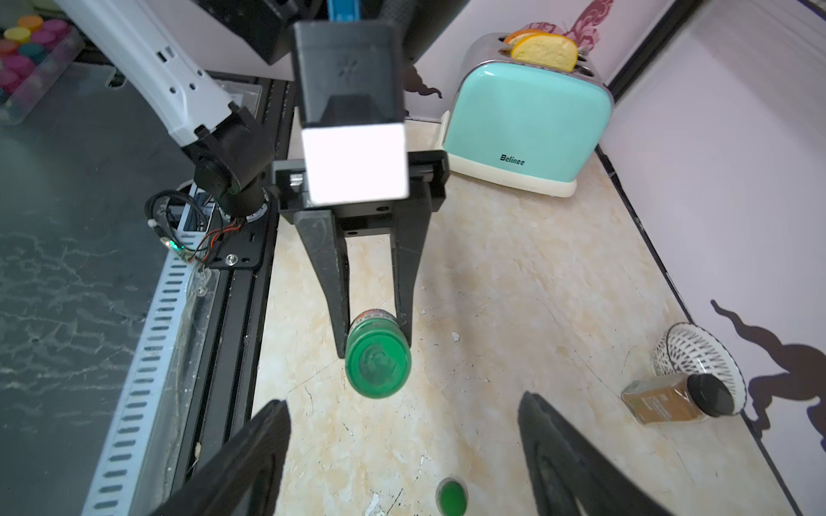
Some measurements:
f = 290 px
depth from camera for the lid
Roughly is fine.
approximately 14 centimeters
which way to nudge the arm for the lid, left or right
left
